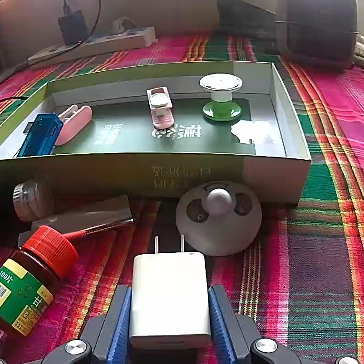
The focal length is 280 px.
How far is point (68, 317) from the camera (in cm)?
13.1
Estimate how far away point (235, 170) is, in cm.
14.7
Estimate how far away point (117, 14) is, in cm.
46.1
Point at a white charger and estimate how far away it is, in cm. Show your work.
Location: (170, 300)
Opposite edges: (132, 295), (207, 290)
Apparent span = sqrt((207 - 132)^2 + (295 - 290)^2) = 75 px
Physical span ≈ 3.1 cm
Depth = focal length * physical span / apparent span = 280 * 3.1 / 75 = 11.6 cm
